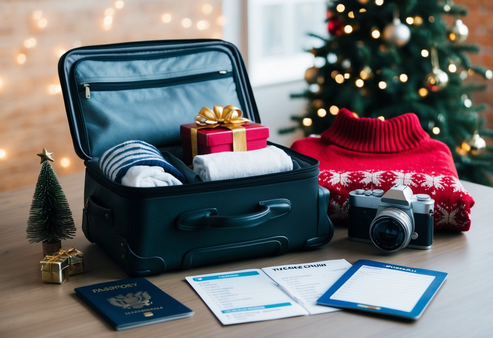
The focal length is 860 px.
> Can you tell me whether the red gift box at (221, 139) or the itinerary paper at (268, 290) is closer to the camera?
itinerary paper
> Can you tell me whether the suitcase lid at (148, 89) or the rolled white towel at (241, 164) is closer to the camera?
rolled white towel
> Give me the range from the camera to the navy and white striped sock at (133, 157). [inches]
55.2
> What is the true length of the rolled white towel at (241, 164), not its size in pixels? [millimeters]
162
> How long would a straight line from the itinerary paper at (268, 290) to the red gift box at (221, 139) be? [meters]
0.341
